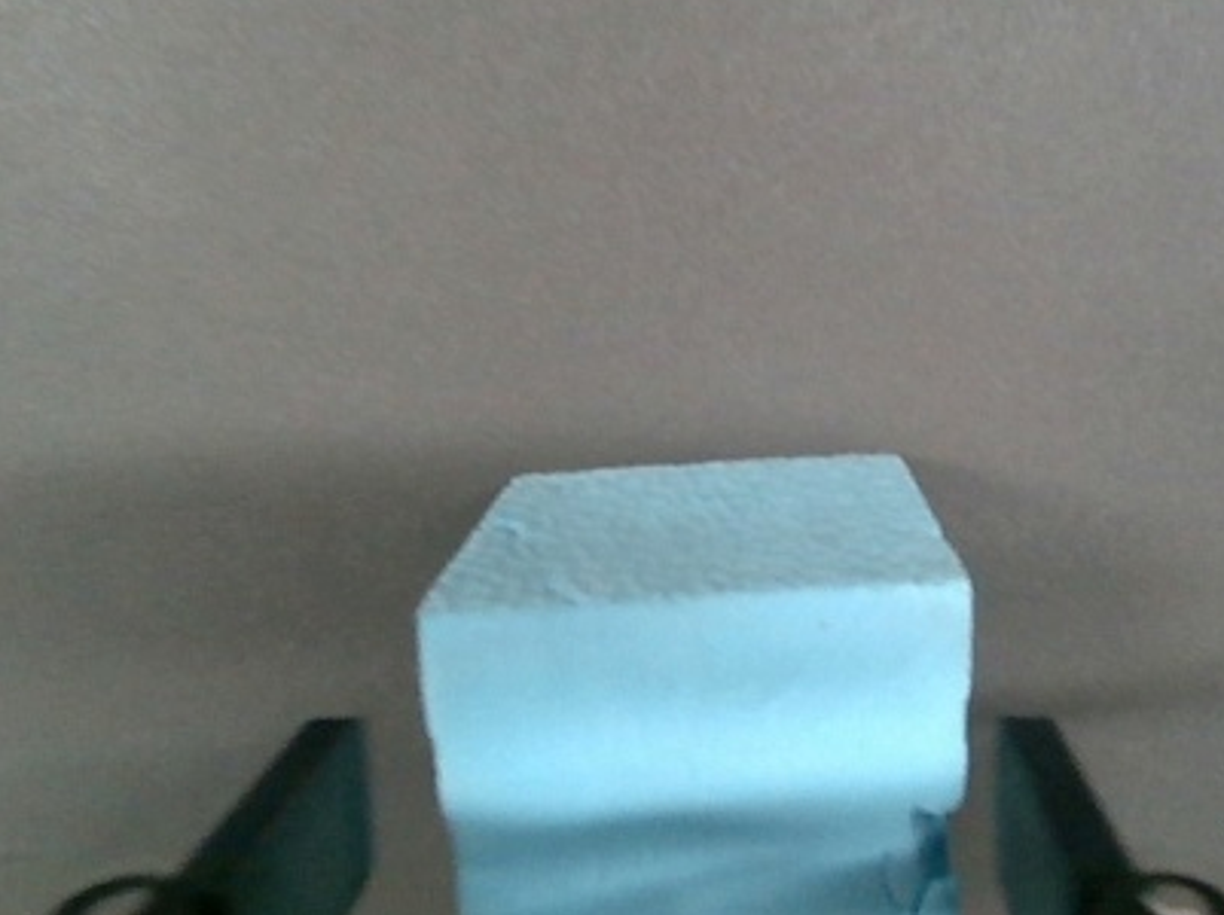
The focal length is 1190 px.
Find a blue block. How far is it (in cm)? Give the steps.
Position in the image: (697, 669)
Edges: (438, 768), (963, 768)
Size in pixels = 963 - 438 = 525 px
Actual size ~ 5.6 cm
Depth = focal length * actual size / size in pixels = 1190 * 5.6 / 525 = 12.7 cm
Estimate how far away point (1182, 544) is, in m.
0.187
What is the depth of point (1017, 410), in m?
0.183
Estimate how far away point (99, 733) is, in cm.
18.8
